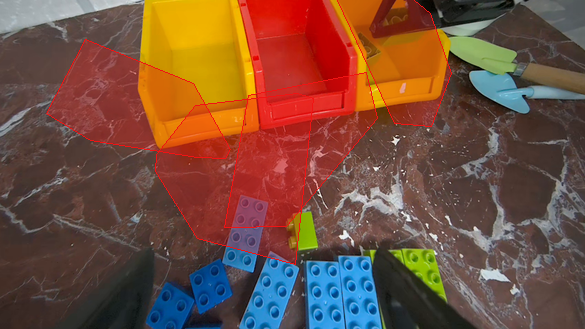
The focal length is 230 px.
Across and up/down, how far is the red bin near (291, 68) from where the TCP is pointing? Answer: Right 1.9 inches / up 0.3 inches.
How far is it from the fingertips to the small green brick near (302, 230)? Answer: 5.8 inches.
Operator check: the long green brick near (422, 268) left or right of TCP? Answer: Right.
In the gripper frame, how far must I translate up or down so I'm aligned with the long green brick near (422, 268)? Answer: Down 4.9 inches.
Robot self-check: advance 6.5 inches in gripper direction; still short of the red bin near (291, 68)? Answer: Yes.
